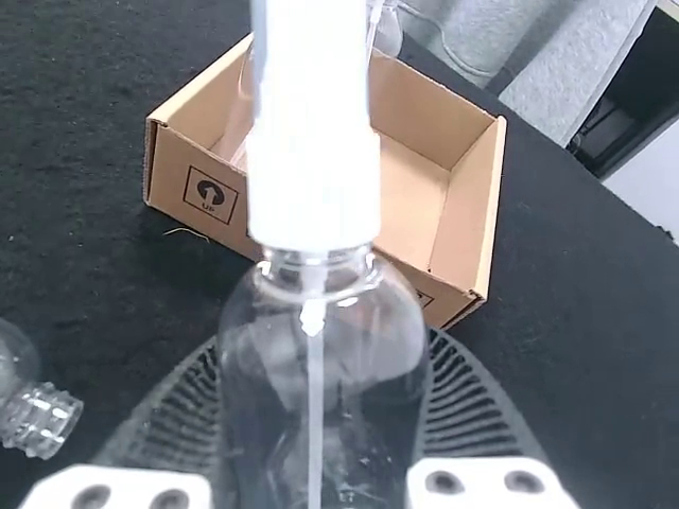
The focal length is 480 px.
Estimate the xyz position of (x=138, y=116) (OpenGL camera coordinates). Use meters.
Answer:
(-0.102, 0.070, -0.254)

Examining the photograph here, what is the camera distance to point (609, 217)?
0.363 meters

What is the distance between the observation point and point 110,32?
0.284 meters

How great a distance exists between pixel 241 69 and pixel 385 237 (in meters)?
0.115

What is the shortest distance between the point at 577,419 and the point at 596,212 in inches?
7.01

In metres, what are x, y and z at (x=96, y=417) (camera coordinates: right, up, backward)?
(-0.083, -0.059, -0.169)

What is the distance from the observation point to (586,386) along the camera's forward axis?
0.260 m

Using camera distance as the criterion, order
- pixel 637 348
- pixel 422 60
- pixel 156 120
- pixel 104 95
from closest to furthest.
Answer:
1. pixel 156 120
2. pixel 104 95
3. pixel 637 348
4. pixel 422 60

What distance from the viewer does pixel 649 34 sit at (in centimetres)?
84.9

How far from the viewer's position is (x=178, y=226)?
0.225m

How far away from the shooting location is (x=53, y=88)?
0.245 m

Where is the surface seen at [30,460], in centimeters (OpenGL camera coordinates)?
(-9.8, -6.9, -15.5)

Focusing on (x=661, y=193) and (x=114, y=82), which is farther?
(x=661, y=193)

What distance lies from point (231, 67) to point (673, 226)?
0.977m

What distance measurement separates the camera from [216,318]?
206 millimetres

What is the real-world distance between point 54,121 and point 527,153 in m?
0.319

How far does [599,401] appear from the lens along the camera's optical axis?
257 millimetres

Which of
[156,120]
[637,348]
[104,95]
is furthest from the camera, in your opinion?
[637,348]

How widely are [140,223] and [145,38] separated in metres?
0.139

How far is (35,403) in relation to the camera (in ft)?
0.466

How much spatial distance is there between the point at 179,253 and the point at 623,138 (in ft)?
3.311

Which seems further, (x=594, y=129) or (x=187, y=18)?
(x=594, y=129)

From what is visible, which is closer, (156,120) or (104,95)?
(156,120)
